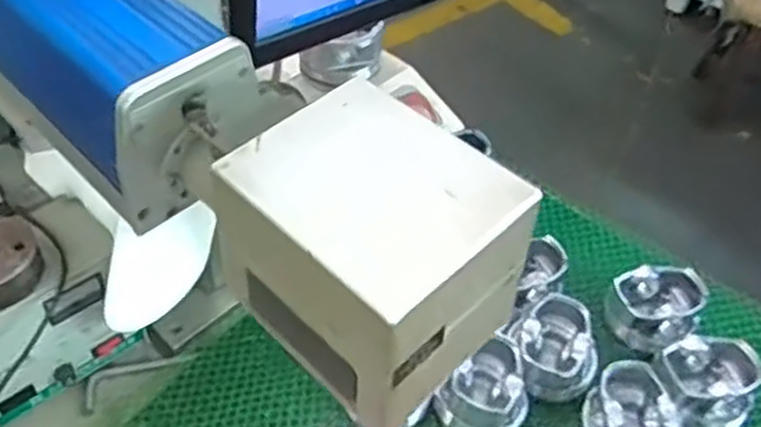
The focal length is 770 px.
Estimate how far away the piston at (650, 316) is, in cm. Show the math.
Opposite edges: (604, 303), (707, 303)
Real size ≈ 10.0 cm
Apparent size = 707 - 604 = 103 px
Distance = focal length × real size / apparent size = 770 × 10.0 / 103 = 74.8 cm
